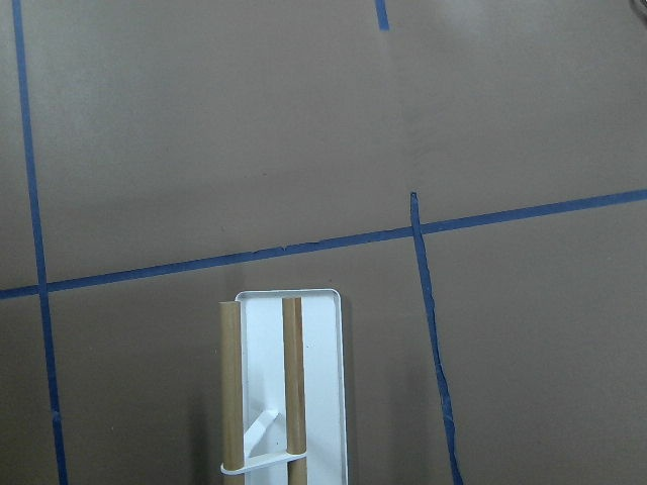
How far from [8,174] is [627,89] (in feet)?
2.13

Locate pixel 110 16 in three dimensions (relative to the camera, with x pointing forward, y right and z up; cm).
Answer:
(51.9, -23.6, 25.4)

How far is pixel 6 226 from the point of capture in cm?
51.9

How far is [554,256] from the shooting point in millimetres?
446

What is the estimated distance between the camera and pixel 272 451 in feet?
1.52

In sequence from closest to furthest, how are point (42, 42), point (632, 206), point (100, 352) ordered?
point (632, 206) < point (100, 352) < point (42, 42)

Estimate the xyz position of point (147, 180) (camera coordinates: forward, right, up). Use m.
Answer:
(0.502, -0.189, 0.069)

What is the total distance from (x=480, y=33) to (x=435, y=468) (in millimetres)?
426

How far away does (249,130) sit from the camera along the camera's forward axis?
19.34 inches

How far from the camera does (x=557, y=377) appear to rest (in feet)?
1.44

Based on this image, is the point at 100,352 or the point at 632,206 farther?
the point at 100,352

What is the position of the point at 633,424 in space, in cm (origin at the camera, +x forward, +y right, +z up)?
(42.7, 28.3, -16.4)

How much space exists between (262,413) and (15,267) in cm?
31.6

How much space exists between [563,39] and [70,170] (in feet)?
1.73

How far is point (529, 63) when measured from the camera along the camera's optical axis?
0.46m

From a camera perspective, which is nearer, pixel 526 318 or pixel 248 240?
pixel 526 318

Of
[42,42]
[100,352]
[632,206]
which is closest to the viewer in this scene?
[632,206]

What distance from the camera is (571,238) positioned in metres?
0.45

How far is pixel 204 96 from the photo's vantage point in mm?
500

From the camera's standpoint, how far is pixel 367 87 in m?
0.48

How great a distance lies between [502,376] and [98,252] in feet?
1.41

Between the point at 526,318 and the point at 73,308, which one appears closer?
the point at 526,318

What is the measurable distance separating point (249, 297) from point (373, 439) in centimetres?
18.4
